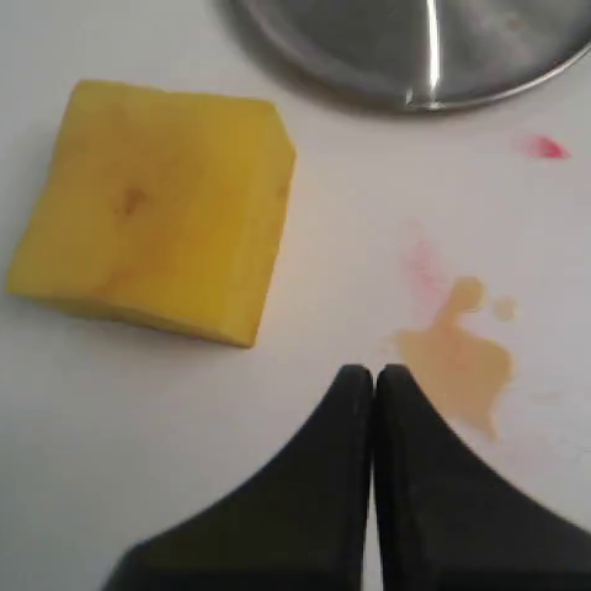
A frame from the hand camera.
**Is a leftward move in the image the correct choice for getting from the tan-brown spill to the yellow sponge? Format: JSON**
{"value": "yes"}

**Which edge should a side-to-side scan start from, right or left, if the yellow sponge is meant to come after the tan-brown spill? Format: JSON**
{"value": "right"}

